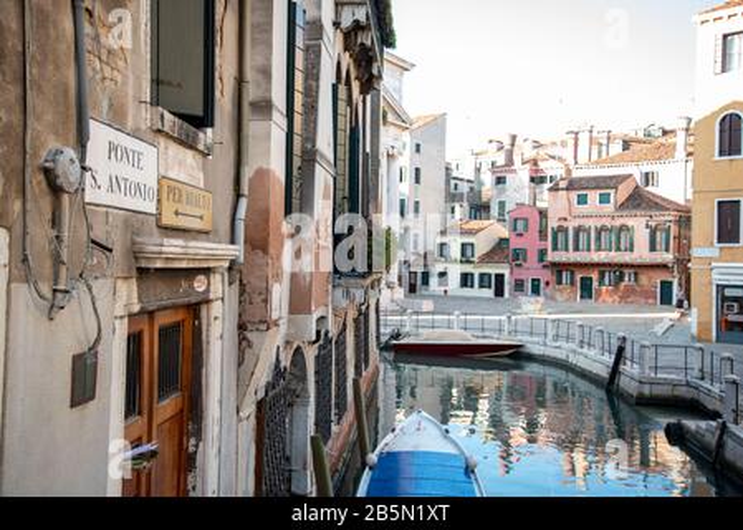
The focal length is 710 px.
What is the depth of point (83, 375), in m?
3.174
